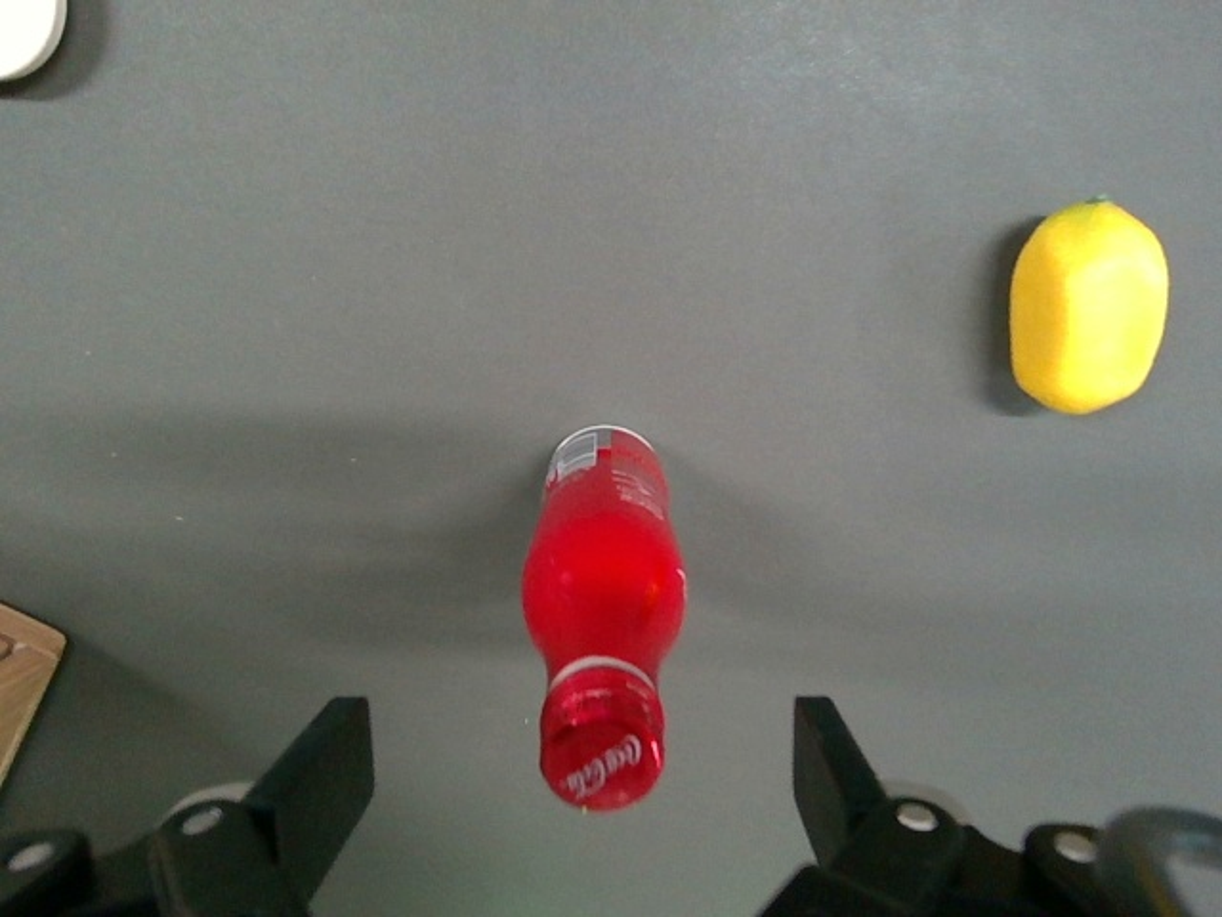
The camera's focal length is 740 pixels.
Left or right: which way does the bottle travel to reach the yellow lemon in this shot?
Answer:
right
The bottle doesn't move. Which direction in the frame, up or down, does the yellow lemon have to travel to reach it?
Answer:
down
